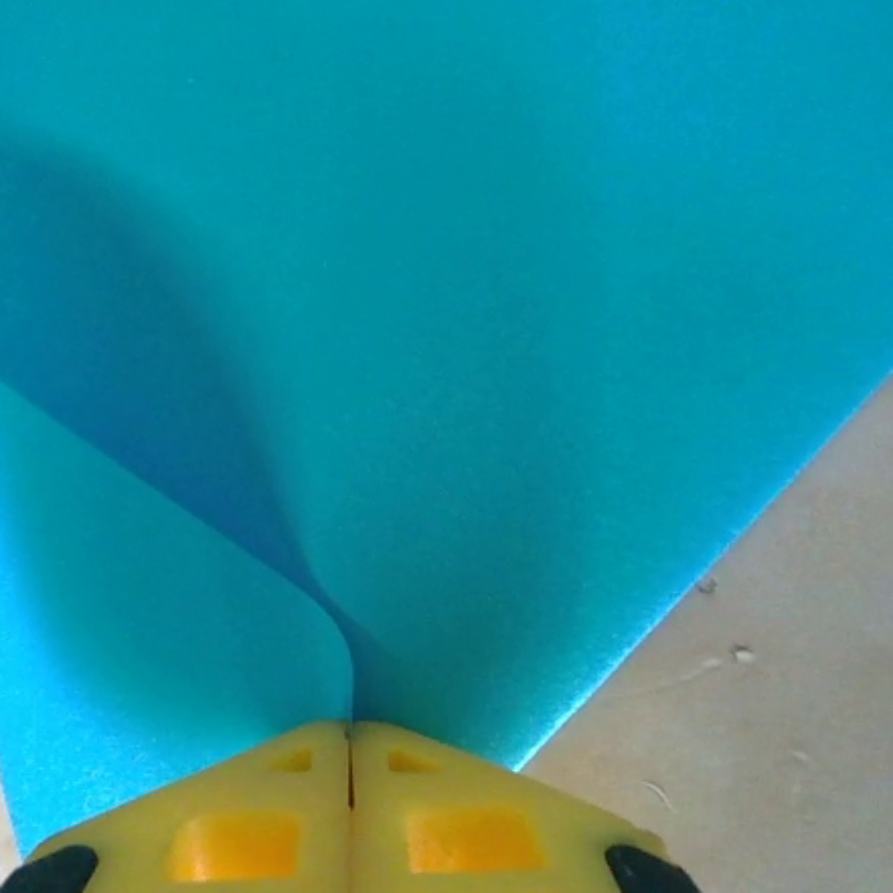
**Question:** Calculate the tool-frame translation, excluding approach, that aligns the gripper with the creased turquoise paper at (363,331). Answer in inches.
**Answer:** 0.1 in right and 1.9 in up

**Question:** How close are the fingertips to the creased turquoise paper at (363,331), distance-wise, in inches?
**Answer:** 2.0 in

